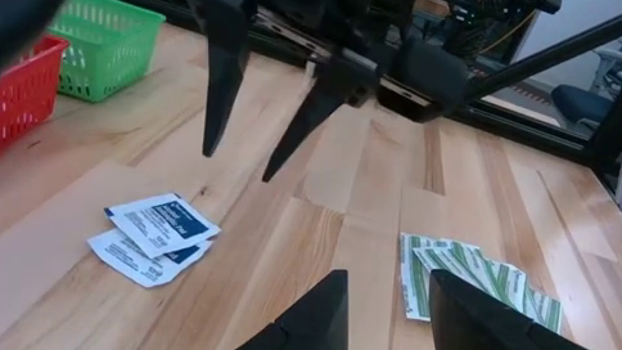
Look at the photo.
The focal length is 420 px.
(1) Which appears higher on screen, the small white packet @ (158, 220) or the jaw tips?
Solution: The small white packet @ (158, 220)
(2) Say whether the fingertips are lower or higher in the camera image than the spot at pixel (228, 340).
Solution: Higher
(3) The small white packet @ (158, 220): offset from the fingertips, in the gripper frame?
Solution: 132 millimetres to the left, then 34 millimetres down, then 146 millimetres forward
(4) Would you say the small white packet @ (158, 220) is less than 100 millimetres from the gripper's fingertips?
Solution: No
